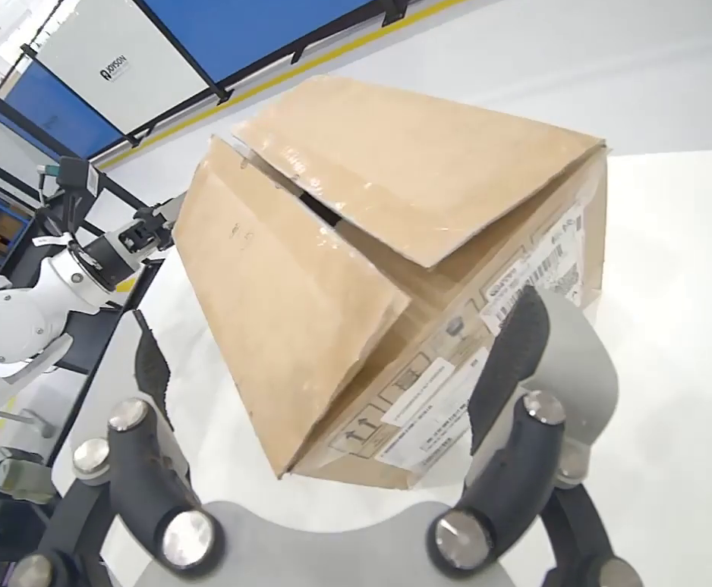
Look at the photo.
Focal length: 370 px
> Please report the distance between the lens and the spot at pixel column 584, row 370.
81 mm.
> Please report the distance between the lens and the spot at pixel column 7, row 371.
376 mm.
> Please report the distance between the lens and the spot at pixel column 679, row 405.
243 mm.
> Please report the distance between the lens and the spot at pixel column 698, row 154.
295 mm.
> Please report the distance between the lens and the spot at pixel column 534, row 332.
89 mm.
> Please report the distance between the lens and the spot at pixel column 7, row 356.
347 mm.
